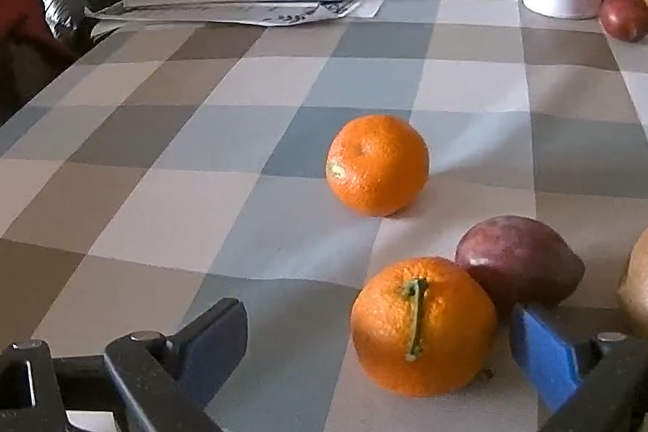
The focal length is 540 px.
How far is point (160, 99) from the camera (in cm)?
32.2
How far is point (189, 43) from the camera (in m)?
0.392
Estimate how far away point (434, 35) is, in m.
0.369
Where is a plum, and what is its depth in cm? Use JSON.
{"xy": [517, 261], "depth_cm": 16.4}
